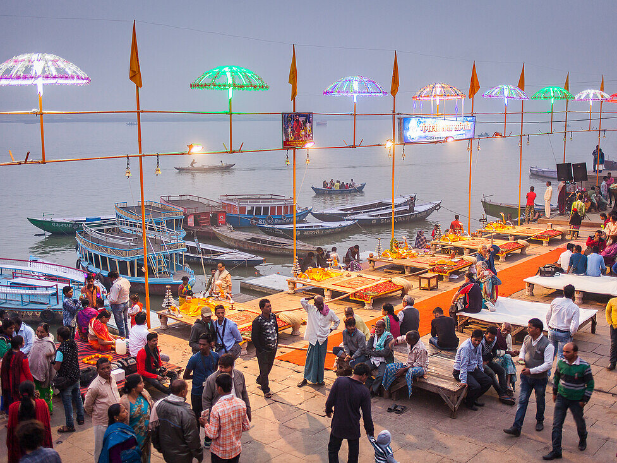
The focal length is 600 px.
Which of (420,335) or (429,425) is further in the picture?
(420,335)

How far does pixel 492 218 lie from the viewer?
159ft

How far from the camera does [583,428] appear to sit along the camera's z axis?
289 inches

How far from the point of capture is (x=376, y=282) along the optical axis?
1571 cm

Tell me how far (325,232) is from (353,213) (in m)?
5.96

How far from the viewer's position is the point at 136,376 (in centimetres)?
614

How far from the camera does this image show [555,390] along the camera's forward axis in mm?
7480

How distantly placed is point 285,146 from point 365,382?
758 cm

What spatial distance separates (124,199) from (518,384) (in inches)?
2627

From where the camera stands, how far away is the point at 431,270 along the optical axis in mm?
17177

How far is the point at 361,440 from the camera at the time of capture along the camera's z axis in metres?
7.73

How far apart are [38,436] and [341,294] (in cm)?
1151

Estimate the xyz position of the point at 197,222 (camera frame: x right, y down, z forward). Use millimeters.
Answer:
(-8540, -726, 45979)

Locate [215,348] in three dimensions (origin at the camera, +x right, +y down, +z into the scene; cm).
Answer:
(-133, 167, 851)

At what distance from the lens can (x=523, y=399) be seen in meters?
7.70

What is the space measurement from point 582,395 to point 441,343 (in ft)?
9.88

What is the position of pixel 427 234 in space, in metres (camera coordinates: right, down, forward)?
(9.00, 0.24, 45.34)

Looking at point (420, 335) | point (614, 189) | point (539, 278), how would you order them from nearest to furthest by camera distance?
point (420, 335) < point (539, 278) < point (614, 189)

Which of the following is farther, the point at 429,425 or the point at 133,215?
the point at 133,215

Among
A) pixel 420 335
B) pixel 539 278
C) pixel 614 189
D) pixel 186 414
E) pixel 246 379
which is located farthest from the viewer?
pixel 614 189

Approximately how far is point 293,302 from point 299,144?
4017 millimetres

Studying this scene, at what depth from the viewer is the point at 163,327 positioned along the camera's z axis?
1313cm

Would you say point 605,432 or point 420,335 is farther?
point 420,335
